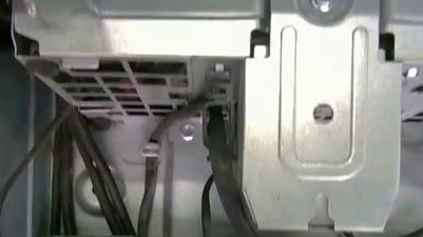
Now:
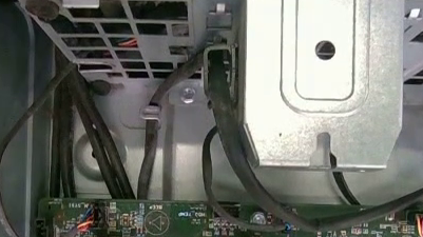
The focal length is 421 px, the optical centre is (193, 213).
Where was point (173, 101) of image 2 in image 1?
[173, 138]
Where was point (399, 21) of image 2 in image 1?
[396, 85]
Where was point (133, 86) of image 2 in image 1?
[133, 123]
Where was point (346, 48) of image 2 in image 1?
[344, 112]
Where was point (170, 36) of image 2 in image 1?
[169, 86]
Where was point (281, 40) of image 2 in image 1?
[279, 104]
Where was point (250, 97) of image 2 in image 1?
[248, 161]
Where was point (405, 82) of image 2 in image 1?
[404, 121]
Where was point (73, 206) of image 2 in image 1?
out of view
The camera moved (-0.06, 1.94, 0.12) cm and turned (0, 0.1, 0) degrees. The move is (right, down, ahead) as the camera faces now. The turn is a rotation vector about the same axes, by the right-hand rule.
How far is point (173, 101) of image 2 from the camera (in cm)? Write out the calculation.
In image 1: (173, 138)
Lens distortion: small
Without the rotation = (173, 138) rotated by (0, -0.1, 0) degrees = (172, 138)
Parallax in y = 138 - 101 = 37 px
Pixels from centre = 138 - 213 = -75 px
Depth = (focal length × move down - pixels from centre × move ahead) / parallax = (421 × 1.94 - (-75) × 0.12) / 37 = (816.74 - (-9)) / 37 = 825.74 / 37 = 22.3 cm
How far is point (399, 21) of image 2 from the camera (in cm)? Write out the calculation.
In image 1: (396, 85)
Lens distortion: small
Without the rotation = (396, 85) rotated by (0, -0.1, 0) degrees = (395, 85)
Parallax in y = 85 - 21 = 64 px
Pixels from centre = 85 - 213 = -128 px
Depth = (focal length × move down - pixels from centre × move ahead) / parallax = (421 × 1.94 - (-128) × 0.12) / 64 = (816.74 - (-15.36)) / 64 = 832.1 / 64 = 13.0 cm
